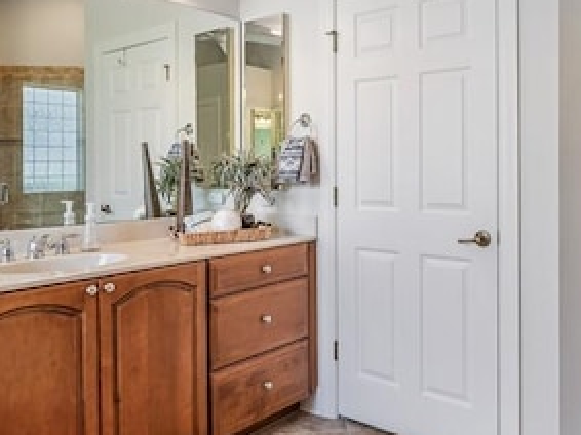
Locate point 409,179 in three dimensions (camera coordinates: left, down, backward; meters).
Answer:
(-0.54, -0.17, -2.35)

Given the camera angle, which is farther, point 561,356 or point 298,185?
point 298,185

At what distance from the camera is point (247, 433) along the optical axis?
259 cm

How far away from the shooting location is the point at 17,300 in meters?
1.75

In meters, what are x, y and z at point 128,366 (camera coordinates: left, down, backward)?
(0.55, 0.51, -2.04)

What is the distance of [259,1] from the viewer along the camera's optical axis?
9.44 feet

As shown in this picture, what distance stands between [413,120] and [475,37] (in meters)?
0.43

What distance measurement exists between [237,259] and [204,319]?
0.27m

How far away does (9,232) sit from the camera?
2.30 m

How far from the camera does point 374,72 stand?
242 cm

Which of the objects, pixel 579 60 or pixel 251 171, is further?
pixel 251 171

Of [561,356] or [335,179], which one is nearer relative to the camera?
[561,356]

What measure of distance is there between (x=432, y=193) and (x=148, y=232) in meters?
1.36

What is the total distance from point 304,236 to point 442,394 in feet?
3.11

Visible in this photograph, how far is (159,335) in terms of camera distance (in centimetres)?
212

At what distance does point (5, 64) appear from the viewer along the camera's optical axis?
2.25 m

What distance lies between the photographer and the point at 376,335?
254 centimetres

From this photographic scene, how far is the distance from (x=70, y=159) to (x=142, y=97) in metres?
0.43

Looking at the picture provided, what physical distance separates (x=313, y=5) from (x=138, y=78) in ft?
3.02

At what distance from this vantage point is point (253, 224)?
2.69m

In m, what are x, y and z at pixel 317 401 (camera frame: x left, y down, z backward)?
(-0.15, 0.90, -2.79)
